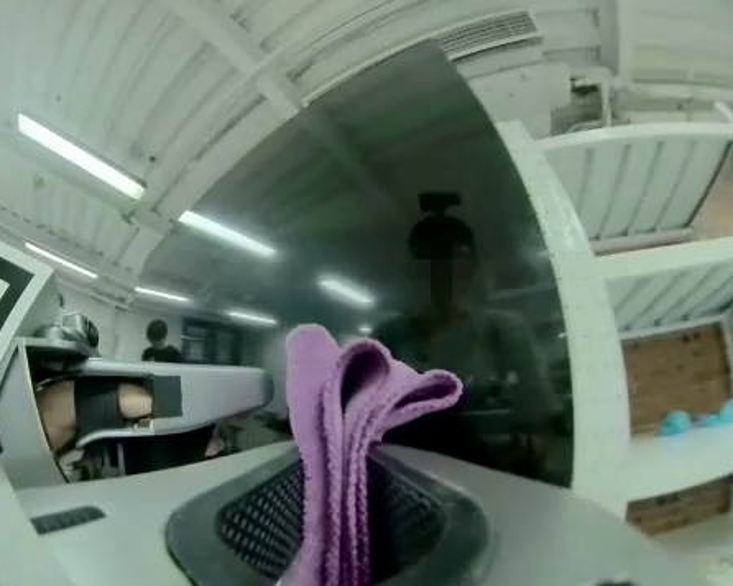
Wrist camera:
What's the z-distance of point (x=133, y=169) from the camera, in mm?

1571 millimeters.

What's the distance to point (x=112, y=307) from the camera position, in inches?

140.0 inches.

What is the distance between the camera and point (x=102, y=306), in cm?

337.2 centimeters.

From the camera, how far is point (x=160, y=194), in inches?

74.5 inches.

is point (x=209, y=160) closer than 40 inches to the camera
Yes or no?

No.

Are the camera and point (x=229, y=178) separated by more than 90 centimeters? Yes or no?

No.

